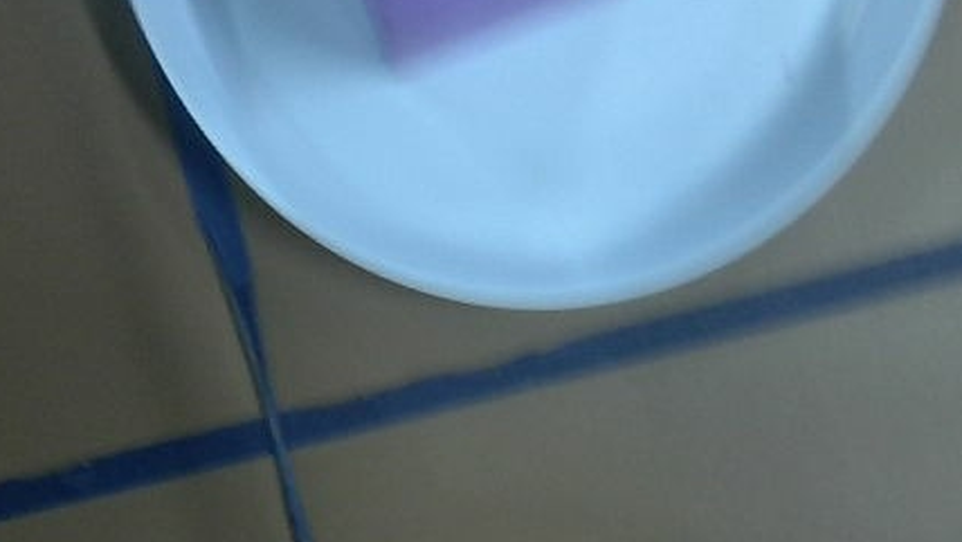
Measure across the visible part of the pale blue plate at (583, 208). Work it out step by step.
Actual span ≈ 17.8 cm
Opposite edges: (165, 66), (915, 66)
Span in pixels = 915 - 165 = 750 px
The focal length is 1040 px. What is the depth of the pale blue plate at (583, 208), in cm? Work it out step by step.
Depth = focal length · actual span / span in pixels = 1040 · 17.8 / 750 = 24.7 cm
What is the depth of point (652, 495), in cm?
27.5
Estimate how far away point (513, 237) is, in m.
0.257
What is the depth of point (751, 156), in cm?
25.4
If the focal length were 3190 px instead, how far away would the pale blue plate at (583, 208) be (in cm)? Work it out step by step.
Depth = focal length · actual span / span in pixels = 3190 · 17.8 / 750 = 75.7 cm
